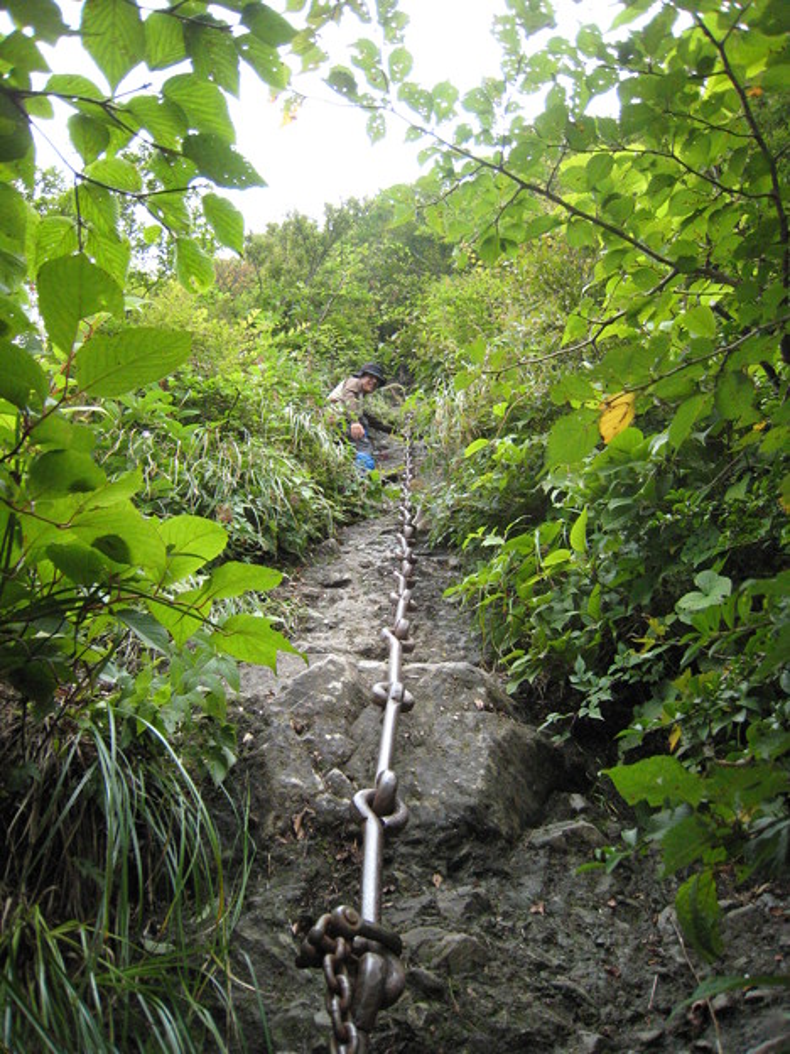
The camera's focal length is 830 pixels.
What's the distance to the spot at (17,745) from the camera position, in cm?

151.3 centimeters, roughly.

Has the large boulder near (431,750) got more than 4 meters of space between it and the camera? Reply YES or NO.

NO.

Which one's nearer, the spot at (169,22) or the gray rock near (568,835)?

Going with the spot at (169,22).

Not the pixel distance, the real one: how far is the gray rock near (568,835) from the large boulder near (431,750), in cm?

39.5 centimeters or so.

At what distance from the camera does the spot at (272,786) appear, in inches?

75.5 inches or so.

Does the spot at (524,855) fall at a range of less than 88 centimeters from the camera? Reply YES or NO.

NO.

